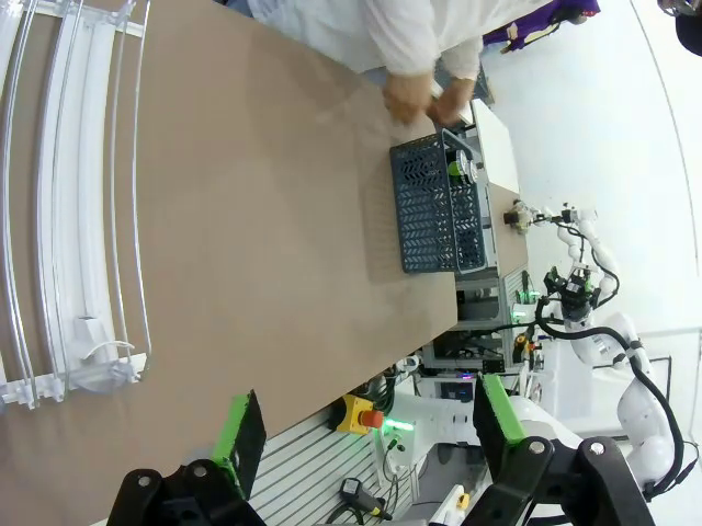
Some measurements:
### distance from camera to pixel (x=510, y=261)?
274.8 centimetres

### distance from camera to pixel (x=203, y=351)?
41.5 centimetres

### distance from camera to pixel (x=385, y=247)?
77.4 centimetres

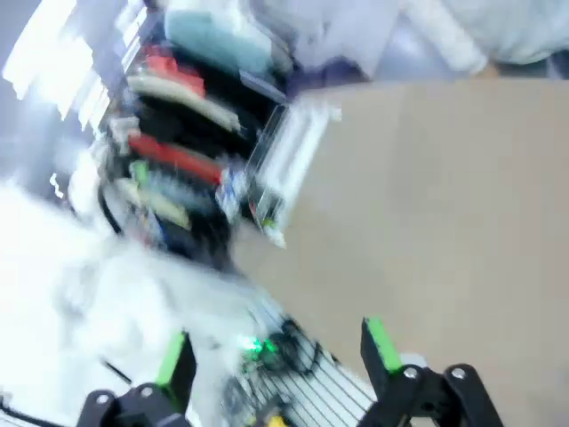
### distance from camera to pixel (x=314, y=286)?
61.7 centimetres

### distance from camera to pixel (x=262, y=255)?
83.0 centimetres

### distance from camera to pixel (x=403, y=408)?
7.8 centimetres

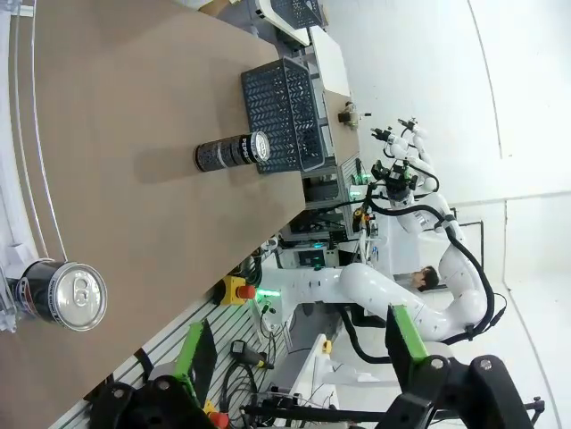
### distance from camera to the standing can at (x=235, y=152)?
56.3 centimetres

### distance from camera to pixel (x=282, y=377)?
116.6 centimetres

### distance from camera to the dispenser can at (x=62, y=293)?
20.1 centimetres

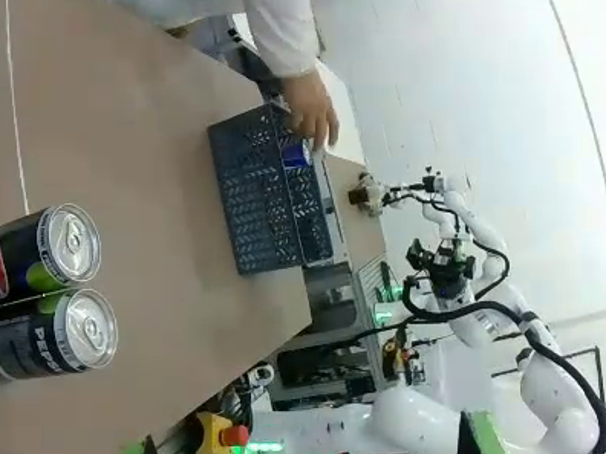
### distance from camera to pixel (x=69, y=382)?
50.7 centimetres

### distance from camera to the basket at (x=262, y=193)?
96.3 centimetres

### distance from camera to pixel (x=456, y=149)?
436.7 centimetres

